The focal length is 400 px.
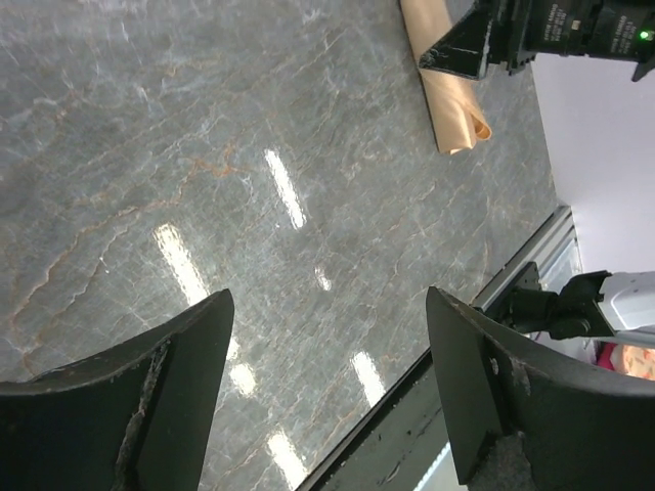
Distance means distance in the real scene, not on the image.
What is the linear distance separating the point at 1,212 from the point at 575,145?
0.834m

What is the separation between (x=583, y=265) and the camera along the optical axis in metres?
0.848

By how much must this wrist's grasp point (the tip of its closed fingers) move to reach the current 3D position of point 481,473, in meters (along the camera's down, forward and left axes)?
(0.035, -0.055, -0.037)

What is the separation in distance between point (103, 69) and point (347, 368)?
0.339 meters

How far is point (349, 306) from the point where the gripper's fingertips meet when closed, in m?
0.279

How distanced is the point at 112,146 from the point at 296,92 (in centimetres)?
17.3

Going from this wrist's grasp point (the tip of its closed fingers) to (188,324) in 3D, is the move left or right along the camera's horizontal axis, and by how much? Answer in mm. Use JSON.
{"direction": "left", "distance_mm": 36}

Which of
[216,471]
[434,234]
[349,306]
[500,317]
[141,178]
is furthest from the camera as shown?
[500,317]

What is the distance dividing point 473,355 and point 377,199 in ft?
1.179

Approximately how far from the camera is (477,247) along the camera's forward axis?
1.916 feet

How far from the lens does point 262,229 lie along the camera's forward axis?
35.6 cm

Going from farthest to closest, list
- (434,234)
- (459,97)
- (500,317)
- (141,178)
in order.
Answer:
(500,317)
(434,234)
(459,97)
(141,178)

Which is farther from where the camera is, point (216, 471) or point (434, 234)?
point (434, 234)

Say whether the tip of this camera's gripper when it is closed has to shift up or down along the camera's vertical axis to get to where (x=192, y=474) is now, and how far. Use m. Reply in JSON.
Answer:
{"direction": "down", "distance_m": 0.042}

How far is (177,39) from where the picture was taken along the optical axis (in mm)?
306

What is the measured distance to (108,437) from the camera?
0.221 ft

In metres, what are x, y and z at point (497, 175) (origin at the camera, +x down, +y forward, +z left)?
(-0.112, 0.622, -0.256)

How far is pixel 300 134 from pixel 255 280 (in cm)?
14.4

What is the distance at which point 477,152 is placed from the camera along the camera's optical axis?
58.4 cm

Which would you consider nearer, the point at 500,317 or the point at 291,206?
the point at 291,206

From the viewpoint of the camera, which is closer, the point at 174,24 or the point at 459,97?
the point at 174,24

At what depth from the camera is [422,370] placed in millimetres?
507

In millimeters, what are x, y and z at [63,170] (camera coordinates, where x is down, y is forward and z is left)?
(-50, 260, 176)

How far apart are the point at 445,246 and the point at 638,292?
23.5 centimetres

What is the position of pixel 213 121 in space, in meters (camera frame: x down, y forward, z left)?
(-0.102, 0.325, 0.097)

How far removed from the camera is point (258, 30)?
0.350 metres

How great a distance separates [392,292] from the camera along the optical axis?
467mm
